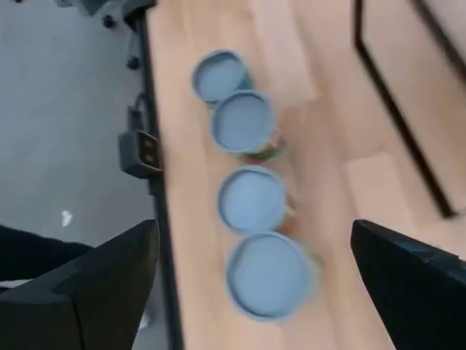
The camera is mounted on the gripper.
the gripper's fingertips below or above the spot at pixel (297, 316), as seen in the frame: Above.
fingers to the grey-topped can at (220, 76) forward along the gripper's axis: 0.281 m.
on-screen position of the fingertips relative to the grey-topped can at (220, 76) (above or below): Below.
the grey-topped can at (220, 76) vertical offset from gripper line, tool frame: 0.037 m up.
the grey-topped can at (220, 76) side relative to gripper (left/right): Left.
